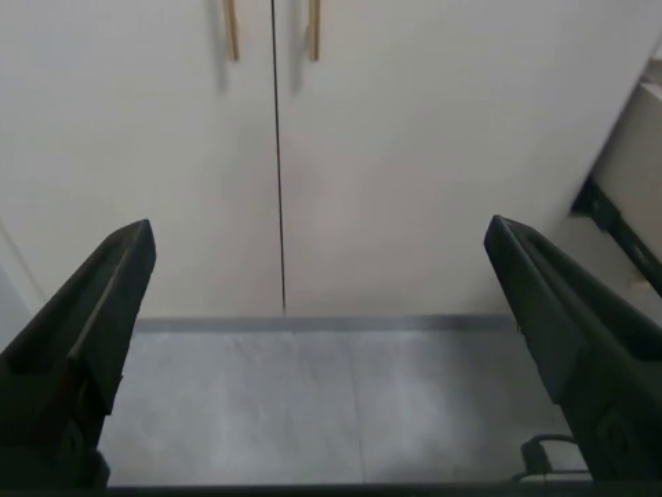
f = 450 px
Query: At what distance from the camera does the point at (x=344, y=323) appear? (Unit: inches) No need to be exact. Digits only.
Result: 37
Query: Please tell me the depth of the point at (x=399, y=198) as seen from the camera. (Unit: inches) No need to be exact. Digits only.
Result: 25
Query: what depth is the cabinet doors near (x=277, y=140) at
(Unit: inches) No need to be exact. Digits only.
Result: 22
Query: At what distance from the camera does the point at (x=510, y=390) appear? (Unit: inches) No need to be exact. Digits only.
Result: 34
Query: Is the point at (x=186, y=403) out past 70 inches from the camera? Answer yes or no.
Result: no
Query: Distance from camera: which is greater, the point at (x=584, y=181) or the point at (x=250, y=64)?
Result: point at (x=584, y=181)
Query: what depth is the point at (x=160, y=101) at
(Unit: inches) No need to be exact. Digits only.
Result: 20
